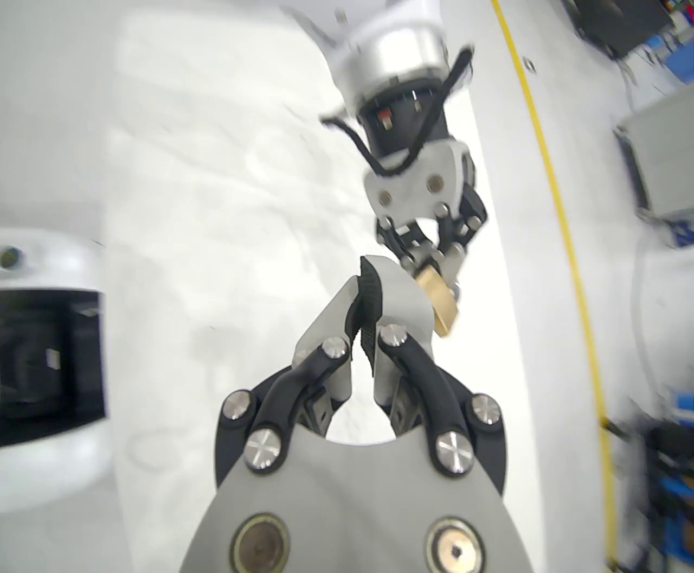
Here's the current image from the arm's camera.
Q1. In the actual world, the spot at <101, 47> is how far from the spot at <190, 375>? In cm, please. Reply in plain English.
A1. Around 47.5 cm, point to point.

Q2. Which is the more distant of the spot at <101, 47> and the spot at <537, 256>? Reply in plain English.
A2. My answer is the spot at <537, 256>.

Q3. Which of the spot at <346, 277> and the spot at <532, 197> is at the greater distance from the camera? Reply in plain English.
A3. The spot at <532, 197> is further away.

Q4. Is it the spot at <493, 279> or the spot at <534, 30> that's farther from the camera? Reply in plain English.
A4. The spot at <534, 30>, it's more distant.

Q5. Give me the range from the camera to the spot at <190, 375>. In cm, please. Reply in plain English.
A5. Approximately 29.3 cm.

